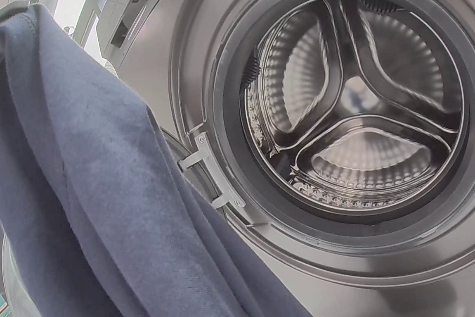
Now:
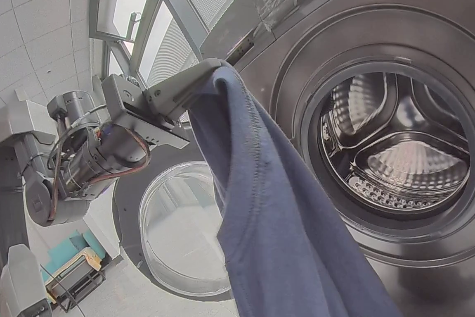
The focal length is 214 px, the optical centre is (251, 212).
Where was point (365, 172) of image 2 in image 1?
[310, 175]
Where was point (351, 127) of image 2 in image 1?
[287, 121]
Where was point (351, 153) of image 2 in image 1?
[290, 155]
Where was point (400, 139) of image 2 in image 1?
[349, 129]
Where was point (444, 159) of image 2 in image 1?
[403, 149]
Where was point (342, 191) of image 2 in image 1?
[282, 194]
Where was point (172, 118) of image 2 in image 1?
moved
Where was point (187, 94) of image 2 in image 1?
moved
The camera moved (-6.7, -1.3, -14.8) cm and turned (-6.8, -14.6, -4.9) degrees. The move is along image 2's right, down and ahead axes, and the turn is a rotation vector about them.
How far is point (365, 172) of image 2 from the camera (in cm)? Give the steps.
In image 1: (310, 175)
Lens distortion: too large to triangulate
Estimated depth ≈ 62.8 cm
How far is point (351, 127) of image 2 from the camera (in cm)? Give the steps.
In image 1: (287, 121)
Lens distortion: too large to triangulate
Estimated depth ≈ 60.3 cm
